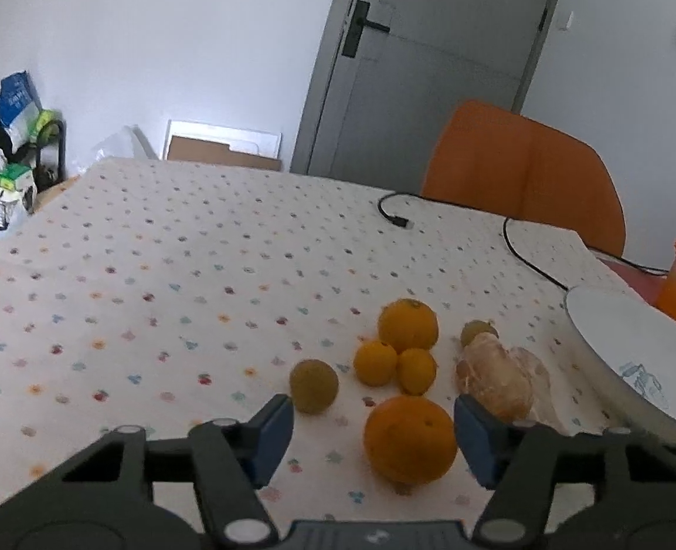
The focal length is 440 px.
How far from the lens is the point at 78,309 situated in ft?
0.786

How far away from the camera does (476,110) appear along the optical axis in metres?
0.757

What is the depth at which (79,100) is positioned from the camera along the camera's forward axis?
57.59 inches

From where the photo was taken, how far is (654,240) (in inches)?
38.51

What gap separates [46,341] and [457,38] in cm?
177.3

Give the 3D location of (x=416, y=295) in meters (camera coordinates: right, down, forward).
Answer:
(0.064, 0.016, 0.351)

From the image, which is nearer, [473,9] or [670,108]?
[670,108]

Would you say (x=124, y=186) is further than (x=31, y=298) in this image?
Yes

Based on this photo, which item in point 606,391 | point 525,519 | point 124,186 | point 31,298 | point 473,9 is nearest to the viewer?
point 525,519

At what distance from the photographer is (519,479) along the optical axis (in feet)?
0.231

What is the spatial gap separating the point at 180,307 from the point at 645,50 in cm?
147.6

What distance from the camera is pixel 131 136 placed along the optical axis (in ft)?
4.667

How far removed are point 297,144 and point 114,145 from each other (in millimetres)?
721

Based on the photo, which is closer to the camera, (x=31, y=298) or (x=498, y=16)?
(x=31, y=298)

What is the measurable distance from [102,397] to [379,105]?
165.9 centimetres

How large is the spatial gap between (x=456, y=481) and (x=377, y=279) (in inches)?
7.60

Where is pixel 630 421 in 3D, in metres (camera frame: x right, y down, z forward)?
(0.207, 0.103, 0.247)

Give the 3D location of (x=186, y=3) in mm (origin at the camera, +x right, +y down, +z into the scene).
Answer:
(-597, -1029, 1357)

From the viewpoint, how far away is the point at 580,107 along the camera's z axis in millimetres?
1319

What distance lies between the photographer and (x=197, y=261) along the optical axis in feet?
1.050

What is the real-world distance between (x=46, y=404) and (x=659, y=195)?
1337 mm

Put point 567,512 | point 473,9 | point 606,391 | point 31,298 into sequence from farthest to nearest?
point 473,9, point 606,391, point 31,298, point 567,512

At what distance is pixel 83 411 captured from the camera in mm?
179
